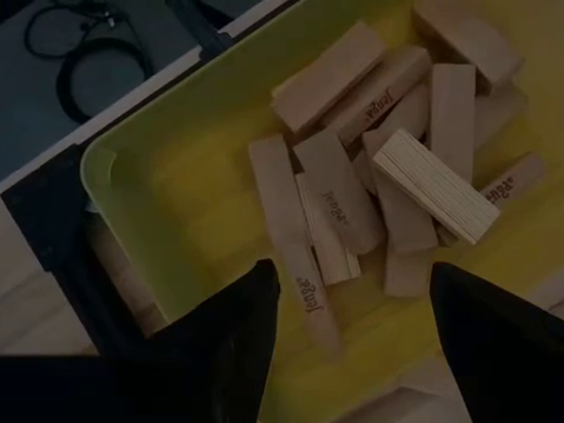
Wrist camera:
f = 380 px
<question>State whether the tan wooden block at [320, 153] appears left or right of the gripper. Reply in plain English.</question>
<answer>Left for the tan wooden block at [320, 153].</answer>
<question>Find the gripper displacement, left-right and up-down in the camera view, that aligns it with the wooden plank at [452, 77]. Measure in cm. Reply in plain English.</question>
<answer>Shift 6.3 cm to the right and 5.6 cm up.</answer>
<question>Need the vertical delta between the gripper's pointing axis and the tan wooden block at [320, 153] in gripper coordinates. Measure in cm. Reply in plain English.</question>
<answer>Go 1.3 cm up.</answer>
